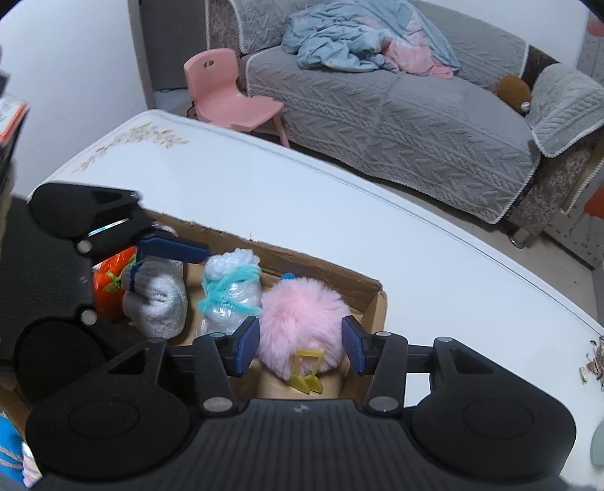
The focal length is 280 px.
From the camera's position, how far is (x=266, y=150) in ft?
1.200

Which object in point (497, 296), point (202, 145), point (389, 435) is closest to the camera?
point (389, 435)

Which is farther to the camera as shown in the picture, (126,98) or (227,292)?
(126,98)

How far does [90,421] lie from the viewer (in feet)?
0.132

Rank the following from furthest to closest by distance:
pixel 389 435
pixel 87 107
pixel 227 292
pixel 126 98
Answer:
pixel 126 98 → pixel 87 107 → pixel 227 292 → pixel 389 435

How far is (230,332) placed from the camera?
0.176 m

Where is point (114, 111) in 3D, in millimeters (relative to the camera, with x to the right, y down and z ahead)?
(-916, -714, 1006)

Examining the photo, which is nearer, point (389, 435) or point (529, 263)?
point (389, 435)

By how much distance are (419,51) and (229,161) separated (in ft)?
3.604

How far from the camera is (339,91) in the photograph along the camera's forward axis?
86.1 centimetres

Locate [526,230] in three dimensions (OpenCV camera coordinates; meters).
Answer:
(0.896, -0.106, 0.839)

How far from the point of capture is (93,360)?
0.087 meters

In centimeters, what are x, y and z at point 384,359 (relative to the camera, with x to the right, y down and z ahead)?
(2.6, 3.1, 8.0)

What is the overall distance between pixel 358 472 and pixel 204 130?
46.9 centimetres

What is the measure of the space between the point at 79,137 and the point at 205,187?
3.853 ft

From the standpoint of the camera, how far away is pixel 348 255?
266mm

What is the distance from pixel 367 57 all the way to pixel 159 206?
97.5cm

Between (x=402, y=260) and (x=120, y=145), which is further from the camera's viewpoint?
(x=120, y=145)

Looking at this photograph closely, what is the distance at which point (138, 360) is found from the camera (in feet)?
0.251

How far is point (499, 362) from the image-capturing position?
20.0 cm

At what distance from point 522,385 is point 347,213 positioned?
260 mm

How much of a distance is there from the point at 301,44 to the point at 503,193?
3.152 ft

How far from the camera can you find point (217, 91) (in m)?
0.942
